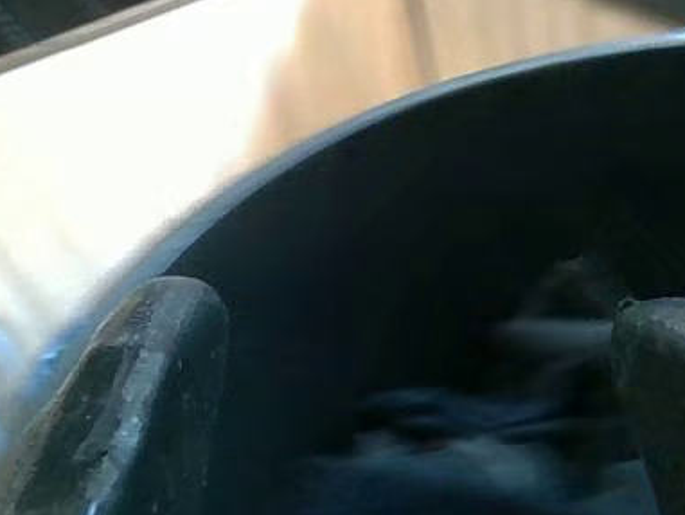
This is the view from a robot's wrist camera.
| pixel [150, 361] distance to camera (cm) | 7.4 |
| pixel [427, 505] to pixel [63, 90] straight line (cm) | 87.3 |
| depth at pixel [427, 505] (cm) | 19.5 |
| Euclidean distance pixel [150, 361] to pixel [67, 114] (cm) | 95.3 |
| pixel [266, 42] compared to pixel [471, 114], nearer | pixel [471, 114] |
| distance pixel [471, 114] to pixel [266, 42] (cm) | 82.1 |
